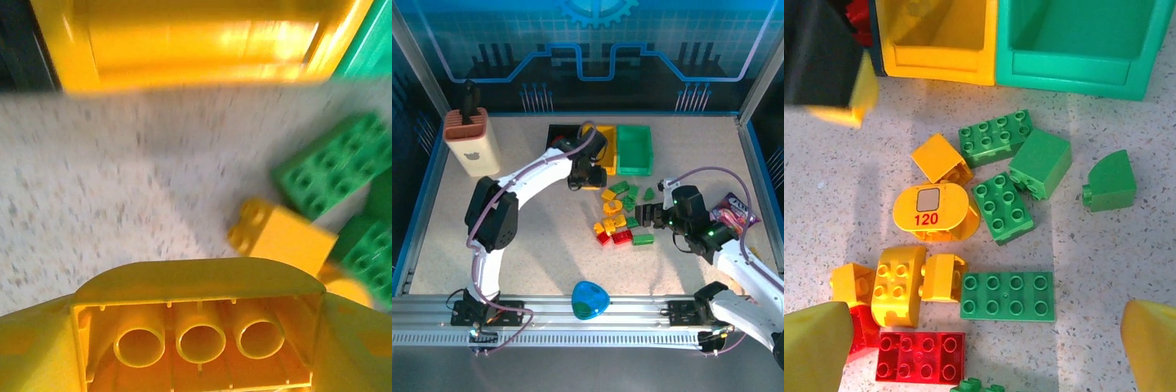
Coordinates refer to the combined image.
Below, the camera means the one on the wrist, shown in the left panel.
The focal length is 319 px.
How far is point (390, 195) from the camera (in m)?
0.176
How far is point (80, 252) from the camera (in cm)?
17.2
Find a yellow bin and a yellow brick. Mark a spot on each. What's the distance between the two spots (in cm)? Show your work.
Yellow bin: pixel (193, 49), depth ≈ 12.6 cm
Yellow brick: pixel (198, 298), depth ≈ 8.0 cm
Offset in the image plane ≈ 8.4 cm
Depth offset = 12.6 − 8.0 = 4.6 cm
Total distance = √(offset in the image plane² + depth offset²) = √(8.4² + 4.6²) = 9.6 cm
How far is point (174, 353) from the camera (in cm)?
9.5
